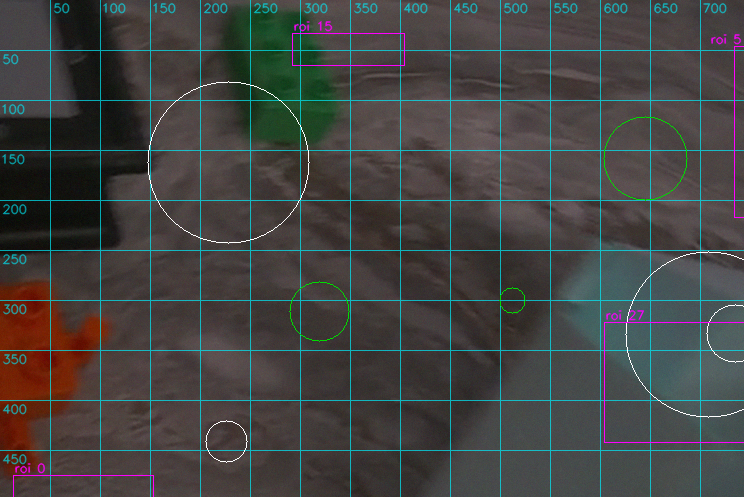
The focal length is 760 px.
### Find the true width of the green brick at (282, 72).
approximately 1.4 inches

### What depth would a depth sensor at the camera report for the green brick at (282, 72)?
approximately 10.7 inches

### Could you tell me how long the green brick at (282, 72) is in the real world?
approximately 2.1 inches

